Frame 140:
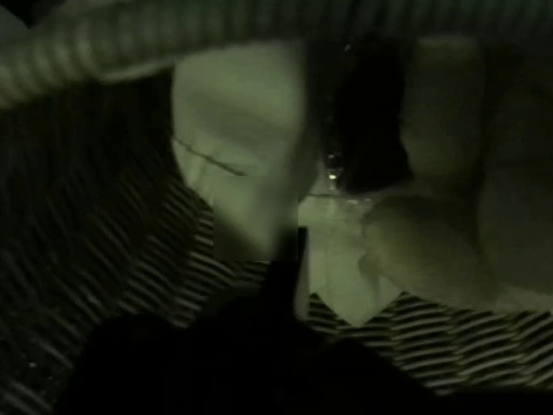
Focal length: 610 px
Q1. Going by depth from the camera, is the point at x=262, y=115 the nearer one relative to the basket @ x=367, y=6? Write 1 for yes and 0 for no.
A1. 0

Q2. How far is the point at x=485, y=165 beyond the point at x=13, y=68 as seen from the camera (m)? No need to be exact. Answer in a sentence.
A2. The point at x=485, y=165 sits 0.13 m further back.

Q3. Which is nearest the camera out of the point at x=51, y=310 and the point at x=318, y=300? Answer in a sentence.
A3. The point at x=51, y=310 is in front.

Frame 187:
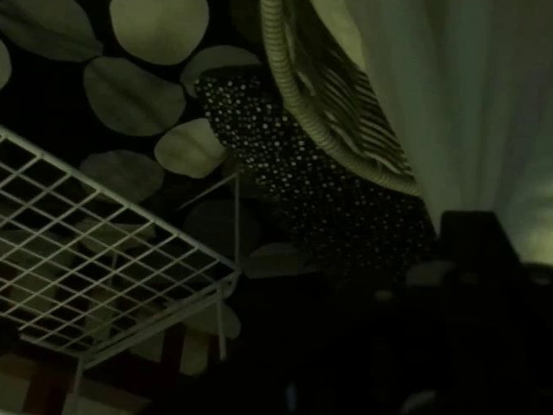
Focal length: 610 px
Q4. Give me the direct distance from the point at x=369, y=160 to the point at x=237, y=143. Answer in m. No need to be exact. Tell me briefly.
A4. approx 0.27 m

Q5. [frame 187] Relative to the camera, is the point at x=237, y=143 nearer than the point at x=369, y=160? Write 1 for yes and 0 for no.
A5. 0

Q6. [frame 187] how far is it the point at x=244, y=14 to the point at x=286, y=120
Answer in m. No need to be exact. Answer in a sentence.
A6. It comes to 0.10 m.

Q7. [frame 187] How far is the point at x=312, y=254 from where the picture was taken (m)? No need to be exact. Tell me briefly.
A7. Maybe 0.67 m.

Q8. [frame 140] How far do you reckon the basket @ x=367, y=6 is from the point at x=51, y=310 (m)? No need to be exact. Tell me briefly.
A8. Straight line: 0.20 m.

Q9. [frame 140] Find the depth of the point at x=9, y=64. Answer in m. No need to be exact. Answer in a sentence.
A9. It's 0.10 m away.

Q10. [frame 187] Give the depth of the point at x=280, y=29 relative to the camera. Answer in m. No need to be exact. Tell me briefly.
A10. 0.25 m or so.

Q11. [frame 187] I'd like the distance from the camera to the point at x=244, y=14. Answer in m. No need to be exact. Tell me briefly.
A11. Close to 0.55 m.

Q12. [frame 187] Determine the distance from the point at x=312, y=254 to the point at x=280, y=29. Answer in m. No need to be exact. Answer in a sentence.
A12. It's about 0.44 m.

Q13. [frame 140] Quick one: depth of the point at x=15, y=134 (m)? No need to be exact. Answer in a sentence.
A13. The camera is 0.21 m from the point at x=15, y=134.

